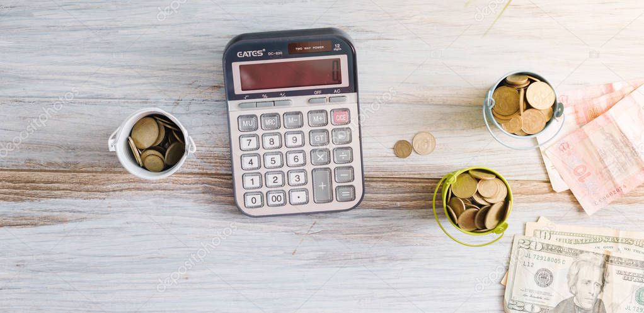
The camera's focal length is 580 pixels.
The depth of the calculator keypad near (x=297, y=159) is 57.8 cm.
The z-distance from the camera to the calculator near (x=293, y=122) is 57.4 cm.
The green metal bucket near (x=443, y=198) is at a depth of 57.2 cm.
The pile of coins near (x=523, y=104) sits 56.2 cm from the camera.
From the look of it, the calculator display screen near (x=290, y=73) is 56.9 cm from the camera.
